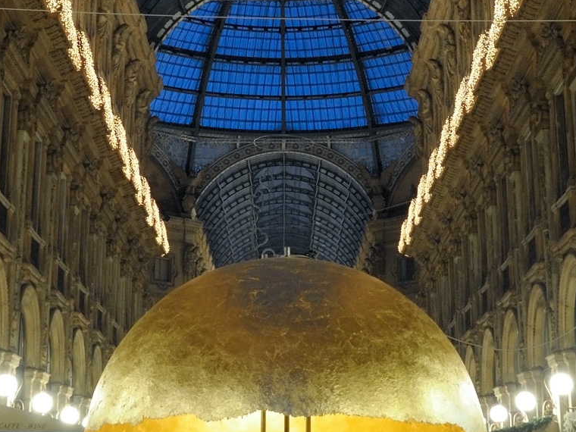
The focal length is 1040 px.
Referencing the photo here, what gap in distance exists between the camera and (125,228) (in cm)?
4633

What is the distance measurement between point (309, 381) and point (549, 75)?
2312 centimetres

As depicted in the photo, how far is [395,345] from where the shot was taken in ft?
18.3

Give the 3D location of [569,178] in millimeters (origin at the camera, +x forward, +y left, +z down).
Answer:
(25132, -6777, -894)

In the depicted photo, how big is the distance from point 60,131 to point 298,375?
2810cm

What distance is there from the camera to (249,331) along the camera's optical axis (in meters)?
5.47

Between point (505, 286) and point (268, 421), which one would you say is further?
point (505, 286)

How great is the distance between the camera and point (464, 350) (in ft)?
127

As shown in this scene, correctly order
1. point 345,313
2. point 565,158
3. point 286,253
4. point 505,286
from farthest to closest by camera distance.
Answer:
point 505,286, point 565,158, point 286,253, point 345,313

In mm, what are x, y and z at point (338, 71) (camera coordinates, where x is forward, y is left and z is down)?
(68801, -3307, -9476)

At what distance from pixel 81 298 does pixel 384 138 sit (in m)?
35.7

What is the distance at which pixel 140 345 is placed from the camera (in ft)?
18.9

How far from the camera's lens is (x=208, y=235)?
78748 millimetres

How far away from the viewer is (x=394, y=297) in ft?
19.6

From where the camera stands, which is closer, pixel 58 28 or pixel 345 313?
pixel 345 313

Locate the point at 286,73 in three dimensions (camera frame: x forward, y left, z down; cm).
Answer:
(6932, 14, -945)

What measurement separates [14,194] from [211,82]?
4253cm

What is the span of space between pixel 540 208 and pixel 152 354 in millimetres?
23221

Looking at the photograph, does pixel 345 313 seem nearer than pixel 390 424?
Yes

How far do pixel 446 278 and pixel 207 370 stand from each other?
129 feet

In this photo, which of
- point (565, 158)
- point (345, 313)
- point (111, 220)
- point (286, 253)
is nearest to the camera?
point (345, 313)

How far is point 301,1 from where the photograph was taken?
64.8 meters

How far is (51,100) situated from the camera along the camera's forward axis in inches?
1211
